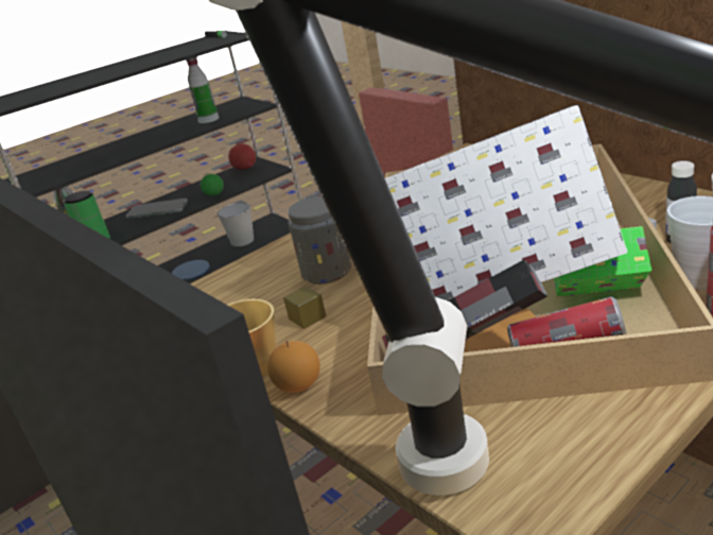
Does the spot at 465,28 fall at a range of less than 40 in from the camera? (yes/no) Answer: Yes
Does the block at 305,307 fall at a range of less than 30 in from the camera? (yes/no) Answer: No
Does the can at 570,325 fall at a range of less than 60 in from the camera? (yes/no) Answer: Yes
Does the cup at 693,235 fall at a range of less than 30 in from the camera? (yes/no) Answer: No
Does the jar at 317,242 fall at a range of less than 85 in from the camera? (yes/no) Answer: Yes
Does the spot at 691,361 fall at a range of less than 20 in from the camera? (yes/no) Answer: No
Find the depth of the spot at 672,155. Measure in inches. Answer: 50.3 in
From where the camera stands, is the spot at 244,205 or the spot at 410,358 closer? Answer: The spot at 410,358
